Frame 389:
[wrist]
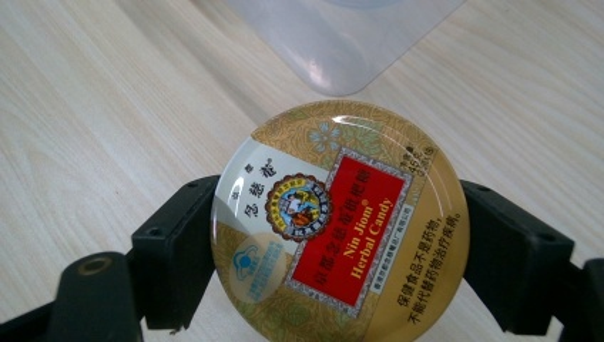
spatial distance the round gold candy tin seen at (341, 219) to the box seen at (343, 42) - 0.185 m
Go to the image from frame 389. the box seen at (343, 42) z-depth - 0.222 m
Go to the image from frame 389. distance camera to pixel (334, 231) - 0.070 m
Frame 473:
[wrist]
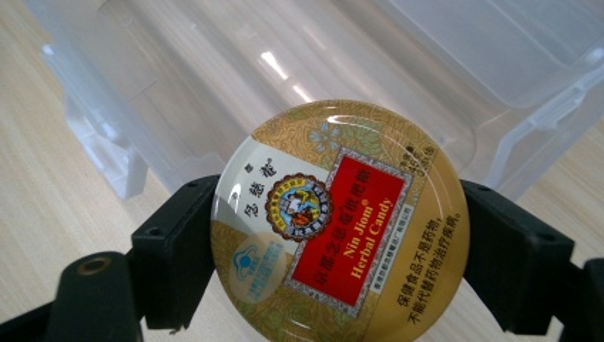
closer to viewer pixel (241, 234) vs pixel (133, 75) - pixel (241, 234)
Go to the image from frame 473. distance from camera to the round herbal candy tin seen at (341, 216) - 0.069 m
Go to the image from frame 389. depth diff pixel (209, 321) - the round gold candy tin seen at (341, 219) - 0.112 m
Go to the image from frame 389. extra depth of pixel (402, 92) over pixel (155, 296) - 0.151 m
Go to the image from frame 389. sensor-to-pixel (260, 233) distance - 0.071 m
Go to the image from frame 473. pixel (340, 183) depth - 0.070 m
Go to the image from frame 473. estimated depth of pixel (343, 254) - 0.069 m
